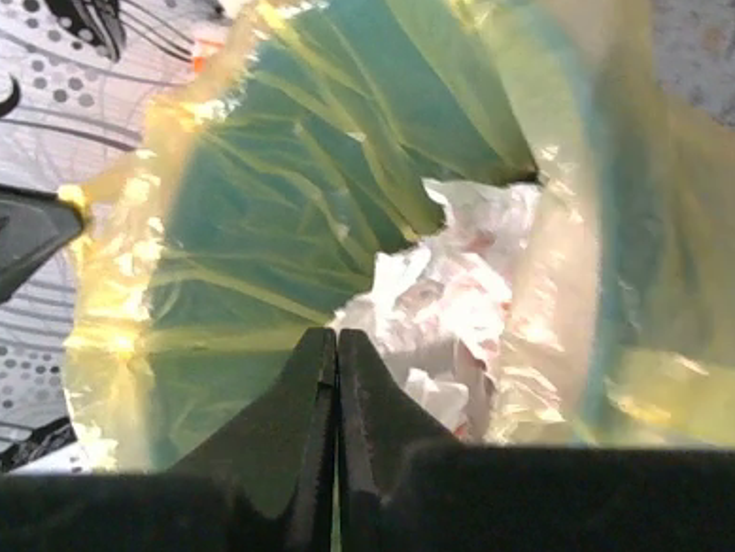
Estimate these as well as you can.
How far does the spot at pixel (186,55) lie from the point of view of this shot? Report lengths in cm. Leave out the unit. 83.7
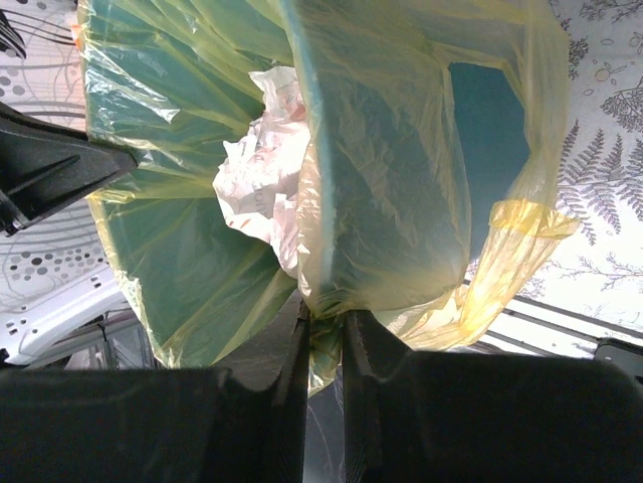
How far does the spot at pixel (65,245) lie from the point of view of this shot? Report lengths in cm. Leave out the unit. 75.5
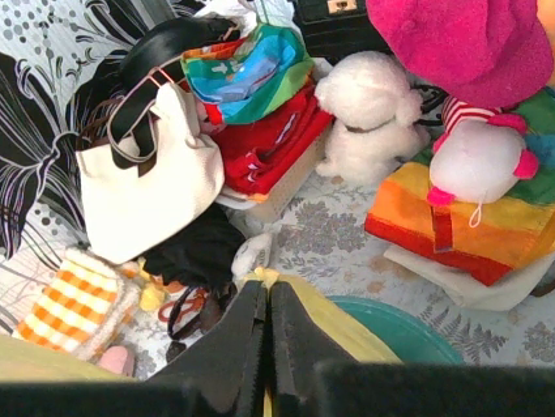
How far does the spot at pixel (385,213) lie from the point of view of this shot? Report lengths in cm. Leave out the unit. 72.5
